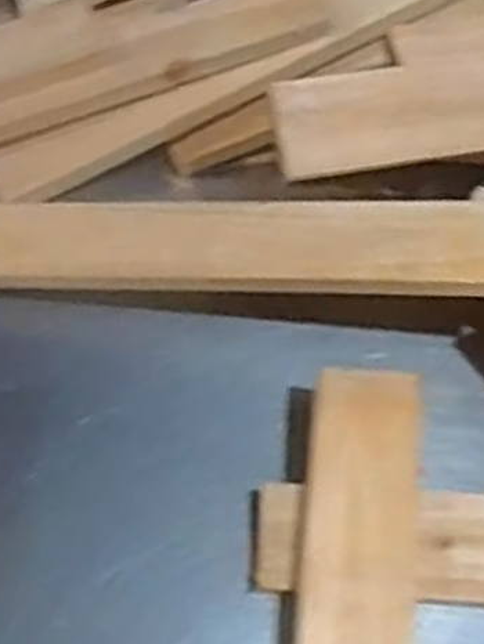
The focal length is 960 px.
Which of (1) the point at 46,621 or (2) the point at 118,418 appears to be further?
(2) the point at 118,418

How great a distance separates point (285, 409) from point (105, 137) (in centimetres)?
26.3

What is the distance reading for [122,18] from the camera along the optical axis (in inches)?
31.92

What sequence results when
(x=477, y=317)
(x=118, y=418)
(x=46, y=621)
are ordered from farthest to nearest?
1. (x=477, y=317)
2. (x=118, y=418)
3. (x=46, y=621)

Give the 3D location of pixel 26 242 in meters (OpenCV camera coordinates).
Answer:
(-0.164, -0.061, 0.717)

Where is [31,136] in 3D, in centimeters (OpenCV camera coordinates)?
(-17.4, -15.4, 77.0)

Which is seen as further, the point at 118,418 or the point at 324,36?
the point at 324,36

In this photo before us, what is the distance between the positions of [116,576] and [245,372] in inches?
7.02

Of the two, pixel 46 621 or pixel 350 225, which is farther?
pixel 350 225

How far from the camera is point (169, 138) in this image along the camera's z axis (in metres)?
0.788

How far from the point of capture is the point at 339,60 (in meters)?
0.789

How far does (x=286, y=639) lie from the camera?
2.025ft

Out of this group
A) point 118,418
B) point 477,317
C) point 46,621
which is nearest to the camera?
point 46,621

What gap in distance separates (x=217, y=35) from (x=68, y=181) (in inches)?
6.86

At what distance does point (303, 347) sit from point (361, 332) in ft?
0.157

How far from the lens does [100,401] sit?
2.261 ft

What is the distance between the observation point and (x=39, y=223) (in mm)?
726

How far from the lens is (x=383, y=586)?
2.018ft

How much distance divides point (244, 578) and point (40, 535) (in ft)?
0.452

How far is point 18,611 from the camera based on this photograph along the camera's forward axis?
0.622 meters

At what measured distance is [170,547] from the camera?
25.73 inches

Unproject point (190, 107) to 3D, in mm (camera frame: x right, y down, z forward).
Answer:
(-43, -178, 778)

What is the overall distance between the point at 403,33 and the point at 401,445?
311 mm
